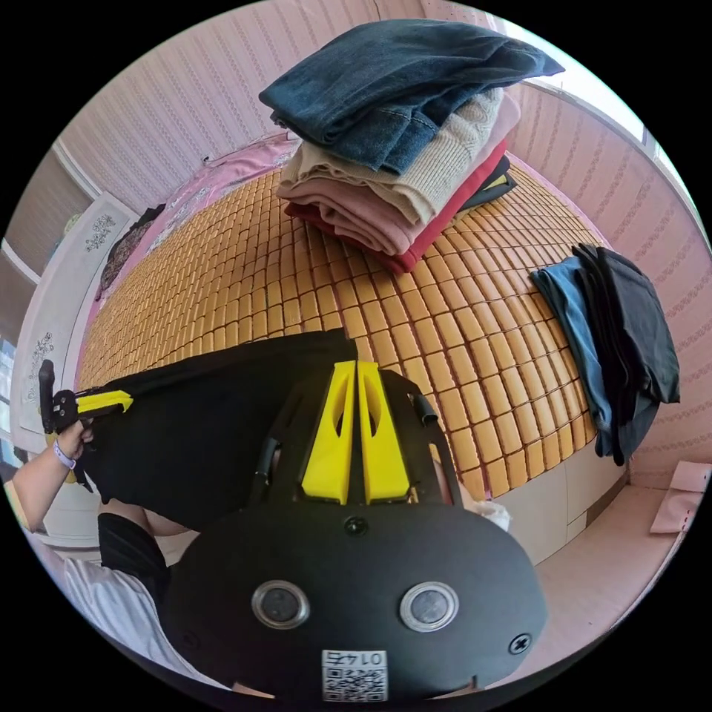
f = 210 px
Depth reading at pixel (449, 318)?
About 201mm

quick check: pixel (471, 204) or pixel (470, 398) closer to cam?
Pixel (470, 398)

Pick the farther one: pixel (202, 248) or pixel (170, 328).
Pixel (202, 248)

Depth of pixel (208, 204) from the viewer?
About 452mm

does pixel (185, 320) sit further than 710mm away from the lens
Answer yes or no.
No

Measure how far pixel (471, 204) and pixel (185, 320) are from each other.
About 492mm

